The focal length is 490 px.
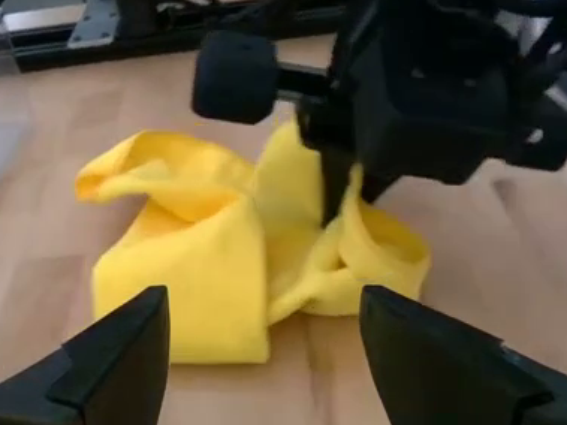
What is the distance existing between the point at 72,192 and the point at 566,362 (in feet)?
1.142

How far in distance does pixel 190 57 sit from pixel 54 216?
0.251 meters

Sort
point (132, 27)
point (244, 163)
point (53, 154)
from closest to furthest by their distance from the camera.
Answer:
point (244, 163) → point (53, 154) → point (132, 27)

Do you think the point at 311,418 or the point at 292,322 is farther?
the point at 292,322

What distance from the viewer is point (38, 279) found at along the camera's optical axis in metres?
0.313

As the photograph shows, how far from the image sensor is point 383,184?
0.262 m

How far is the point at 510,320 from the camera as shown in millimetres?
283

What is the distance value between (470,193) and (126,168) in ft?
0.787

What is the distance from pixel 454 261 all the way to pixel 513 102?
129 mm

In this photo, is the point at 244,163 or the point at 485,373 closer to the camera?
the point at 485,373

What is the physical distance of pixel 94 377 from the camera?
62 mm

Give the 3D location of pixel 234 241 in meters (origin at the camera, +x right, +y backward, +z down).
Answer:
(-0.027, -0.260, 0.016)

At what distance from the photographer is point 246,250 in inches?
10.24

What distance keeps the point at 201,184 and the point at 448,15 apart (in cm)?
16.9

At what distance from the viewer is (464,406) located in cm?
7.2

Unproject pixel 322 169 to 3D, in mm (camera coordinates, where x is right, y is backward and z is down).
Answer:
(21, -278, -24)

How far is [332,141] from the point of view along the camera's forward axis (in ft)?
0.838

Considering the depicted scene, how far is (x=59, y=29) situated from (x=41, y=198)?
281mm

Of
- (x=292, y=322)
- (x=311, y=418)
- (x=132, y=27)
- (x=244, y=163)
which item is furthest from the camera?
(x=132, y=27)

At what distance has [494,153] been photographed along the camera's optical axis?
0.641 ft

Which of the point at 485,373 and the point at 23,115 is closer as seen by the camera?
the point at 485,373

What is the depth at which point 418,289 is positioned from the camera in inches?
10.54

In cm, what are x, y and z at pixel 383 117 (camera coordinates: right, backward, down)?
(3.6, -18.6, -3.5)
